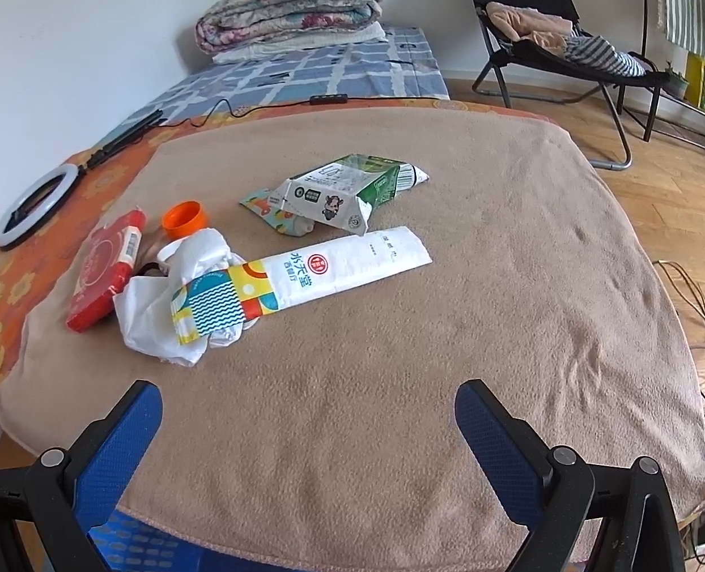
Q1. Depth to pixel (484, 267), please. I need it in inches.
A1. Looks like 10.8in.

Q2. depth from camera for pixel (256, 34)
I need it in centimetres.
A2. Roughly 104.1cm from the viewpoint.

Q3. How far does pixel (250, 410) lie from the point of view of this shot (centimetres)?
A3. Pixel (250, 410) sits about 21.3cm away.

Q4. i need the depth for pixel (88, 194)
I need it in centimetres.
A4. About 48.1cm.

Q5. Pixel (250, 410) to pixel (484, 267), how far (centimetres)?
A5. Around 21.0cm.

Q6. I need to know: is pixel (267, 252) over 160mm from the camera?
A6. yes

